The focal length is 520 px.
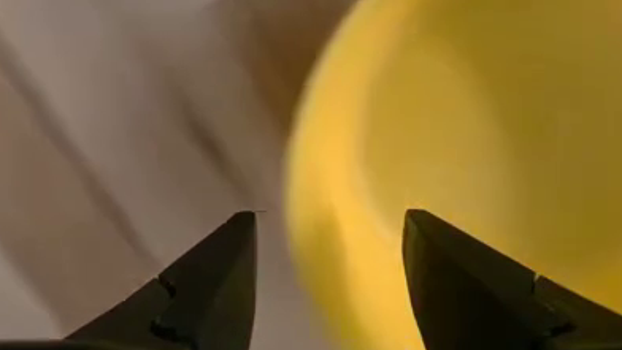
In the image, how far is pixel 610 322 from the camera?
6.4cm

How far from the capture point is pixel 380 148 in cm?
13.9

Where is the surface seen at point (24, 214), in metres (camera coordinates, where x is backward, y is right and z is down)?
(-0.155, -0.088, 0.012)

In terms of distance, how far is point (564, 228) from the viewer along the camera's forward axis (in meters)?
0.15

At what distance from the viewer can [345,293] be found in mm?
116

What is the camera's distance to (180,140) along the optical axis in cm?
14.5

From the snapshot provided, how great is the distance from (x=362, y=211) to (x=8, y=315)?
12.4 cm

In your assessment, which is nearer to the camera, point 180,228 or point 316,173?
point 316,173

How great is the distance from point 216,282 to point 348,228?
64 mm

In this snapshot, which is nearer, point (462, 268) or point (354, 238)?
point (462, 268)

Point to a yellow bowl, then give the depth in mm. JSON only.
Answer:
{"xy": [532, 127], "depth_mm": 137}

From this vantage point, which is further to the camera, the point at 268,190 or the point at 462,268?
the point at 268,190

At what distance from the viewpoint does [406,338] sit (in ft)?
0.41

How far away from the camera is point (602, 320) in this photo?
0.06m

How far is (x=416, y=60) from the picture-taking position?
0.430ft

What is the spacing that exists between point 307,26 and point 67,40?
6.6 centimetres

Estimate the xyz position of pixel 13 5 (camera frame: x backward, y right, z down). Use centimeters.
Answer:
(-13.2, -8.0, -4.6)
